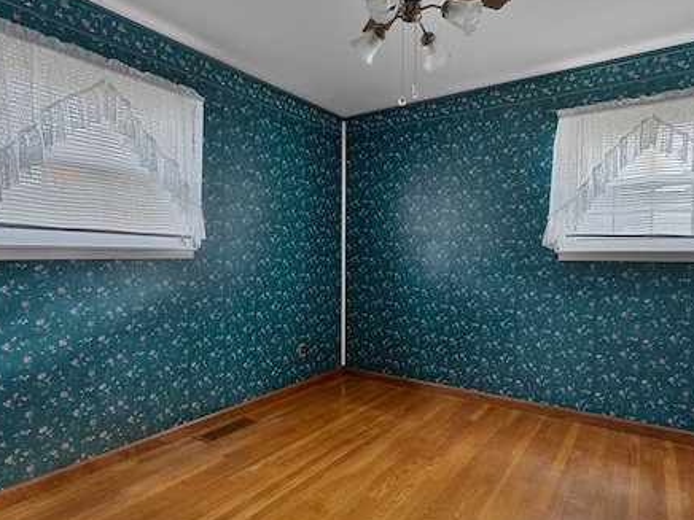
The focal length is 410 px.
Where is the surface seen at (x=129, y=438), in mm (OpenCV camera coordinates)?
(-1266, 1057, 2541)

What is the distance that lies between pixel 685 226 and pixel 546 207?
0.86 m

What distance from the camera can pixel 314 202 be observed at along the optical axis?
12.5ft

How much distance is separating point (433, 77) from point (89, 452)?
3.29m

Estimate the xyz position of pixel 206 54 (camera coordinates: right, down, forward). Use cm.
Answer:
(-94, -139, 293)

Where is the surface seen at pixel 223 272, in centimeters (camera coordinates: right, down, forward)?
(-87, 10, 308)

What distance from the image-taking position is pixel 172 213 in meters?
2.71

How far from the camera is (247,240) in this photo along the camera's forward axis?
128 inches

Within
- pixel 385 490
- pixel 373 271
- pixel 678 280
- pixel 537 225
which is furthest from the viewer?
pixel 373 271

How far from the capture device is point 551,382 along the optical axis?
2907 millimetres

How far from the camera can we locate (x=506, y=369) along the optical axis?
3.12 meters

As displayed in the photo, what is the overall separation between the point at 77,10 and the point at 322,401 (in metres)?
2.96

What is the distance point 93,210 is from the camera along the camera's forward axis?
93.8 inches

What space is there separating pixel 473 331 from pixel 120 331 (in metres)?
2.49

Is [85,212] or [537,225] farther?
[537,225]

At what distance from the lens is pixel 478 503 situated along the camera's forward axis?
191cm

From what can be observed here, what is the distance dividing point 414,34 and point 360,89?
0.97m

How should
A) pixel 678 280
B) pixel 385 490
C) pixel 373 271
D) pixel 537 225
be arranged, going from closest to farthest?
1. pixel 385 490
2. pixel 678 280
3. pixel 537 225
4. pixel 373 271

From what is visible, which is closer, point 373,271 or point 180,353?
point 180,353

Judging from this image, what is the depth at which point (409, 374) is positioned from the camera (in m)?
3.67

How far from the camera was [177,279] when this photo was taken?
110 inches

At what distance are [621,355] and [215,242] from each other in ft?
9.61

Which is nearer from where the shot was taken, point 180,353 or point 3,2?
point 3,2
